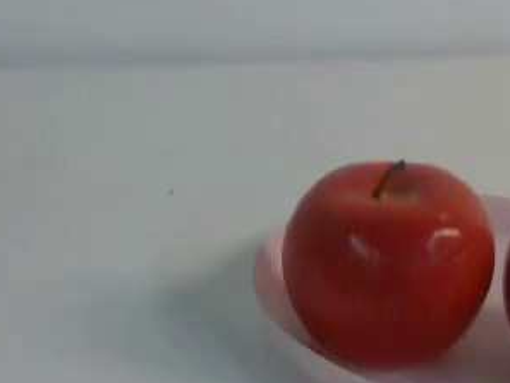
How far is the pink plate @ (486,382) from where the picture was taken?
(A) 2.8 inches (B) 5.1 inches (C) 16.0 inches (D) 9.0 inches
C
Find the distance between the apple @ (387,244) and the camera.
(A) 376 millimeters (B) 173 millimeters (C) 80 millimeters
A
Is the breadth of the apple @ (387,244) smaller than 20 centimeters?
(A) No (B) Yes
B
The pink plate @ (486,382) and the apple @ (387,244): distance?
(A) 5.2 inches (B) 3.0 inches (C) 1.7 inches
B
